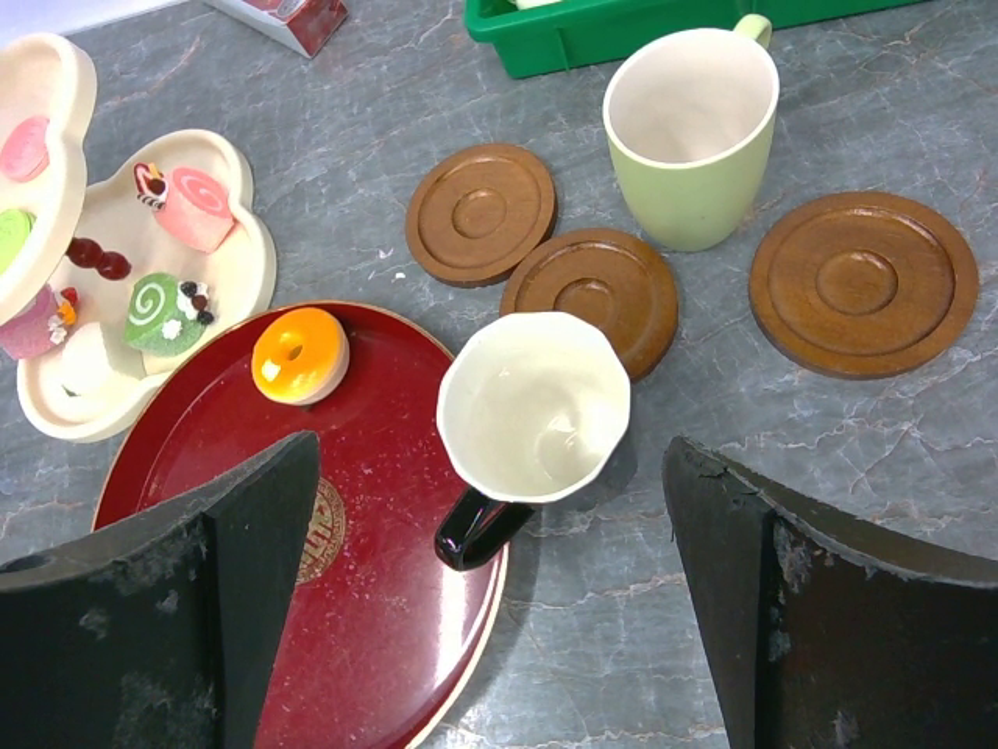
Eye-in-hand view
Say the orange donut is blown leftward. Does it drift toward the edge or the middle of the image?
the edge
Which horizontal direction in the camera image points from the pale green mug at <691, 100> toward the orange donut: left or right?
left
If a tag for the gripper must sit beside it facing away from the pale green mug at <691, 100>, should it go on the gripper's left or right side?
left
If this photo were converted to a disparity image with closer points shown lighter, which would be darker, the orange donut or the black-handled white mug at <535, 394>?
the orange donut
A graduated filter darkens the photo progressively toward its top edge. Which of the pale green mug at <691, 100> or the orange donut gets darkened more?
the pale green mug
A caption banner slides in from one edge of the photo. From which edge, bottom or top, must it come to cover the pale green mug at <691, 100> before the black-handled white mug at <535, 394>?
top
